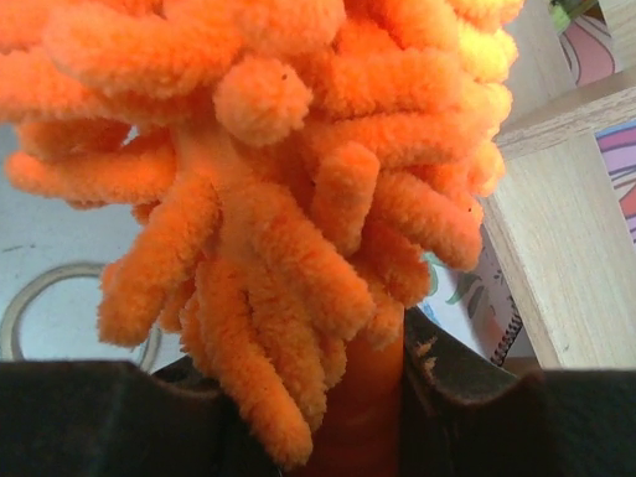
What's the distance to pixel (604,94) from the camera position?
Approximately 16.8cm
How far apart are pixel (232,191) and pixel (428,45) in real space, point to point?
Approximately 3.6cm
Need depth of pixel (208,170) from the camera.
Approximately 7.4cm
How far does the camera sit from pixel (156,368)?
Approximately 34.7cm
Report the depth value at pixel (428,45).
Approximately 6.9cm
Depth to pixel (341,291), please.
Approximately 7.0cm
